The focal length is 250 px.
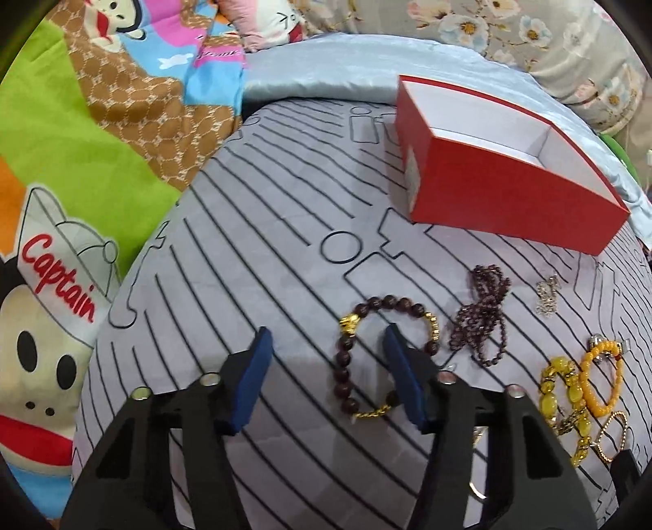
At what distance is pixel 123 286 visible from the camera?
142 mm

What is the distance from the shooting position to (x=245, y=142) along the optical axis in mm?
239

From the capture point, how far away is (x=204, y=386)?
69mm

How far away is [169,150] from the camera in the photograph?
0.865ft

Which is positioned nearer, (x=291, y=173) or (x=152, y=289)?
(x=152, y=289)

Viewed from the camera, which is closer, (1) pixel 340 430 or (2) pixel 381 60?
(1) pixel 340 430

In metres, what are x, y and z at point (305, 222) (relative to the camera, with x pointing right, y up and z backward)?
(-0.014, 0.028, -0.166)

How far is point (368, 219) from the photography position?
0.552 ft

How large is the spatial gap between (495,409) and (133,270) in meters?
0.226

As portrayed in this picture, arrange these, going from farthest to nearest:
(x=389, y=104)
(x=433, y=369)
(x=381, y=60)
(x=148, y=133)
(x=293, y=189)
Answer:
(x=381, y=60)
(x=389, y=104)
(x=148, y=133)
(x=293, y=189)
(x=433, y=369)

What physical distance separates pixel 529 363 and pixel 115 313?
0.272 m

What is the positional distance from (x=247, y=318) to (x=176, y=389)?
0.191ft

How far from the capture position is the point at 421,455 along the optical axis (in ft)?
0.285

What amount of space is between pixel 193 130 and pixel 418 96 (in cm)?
30.0

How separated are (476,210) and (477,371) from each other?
0.105 metres

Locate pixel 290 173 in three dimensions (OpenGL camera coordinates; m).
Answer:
(-0.030, 0.077, -0.200)

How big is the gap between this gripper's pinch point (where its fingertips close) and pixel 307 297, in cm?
2.0

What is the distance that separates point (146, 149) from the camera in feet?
0.736

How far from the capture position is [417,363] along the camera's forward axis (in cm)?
8.5

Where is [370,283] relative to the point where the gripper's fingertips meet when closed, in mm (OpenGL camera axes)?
(25, 24, -9)

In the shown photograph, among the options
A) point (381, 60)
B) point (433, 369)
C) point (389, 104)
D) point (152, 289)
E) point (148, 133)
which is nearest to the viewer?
point (433, 369)

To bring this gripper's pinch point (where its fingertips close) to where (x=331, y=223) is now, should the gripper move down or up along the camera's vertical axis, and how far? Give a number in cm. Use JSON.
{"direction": "up", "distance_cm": 6.3}

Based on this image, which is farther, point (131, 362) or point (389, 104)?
point (389, 104)

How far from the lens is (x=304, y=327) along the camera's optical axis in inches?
4.95

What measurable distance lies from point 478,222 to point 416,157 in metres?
0.065

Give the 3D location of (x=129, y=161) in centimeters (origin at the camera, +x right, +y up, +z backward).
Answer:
(-21.1, 11.0, -19.0)

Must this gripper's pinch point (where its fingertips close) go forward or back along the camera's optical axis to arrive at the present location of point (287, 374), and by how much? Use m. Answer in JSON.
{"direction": "back", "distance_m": 0.018}
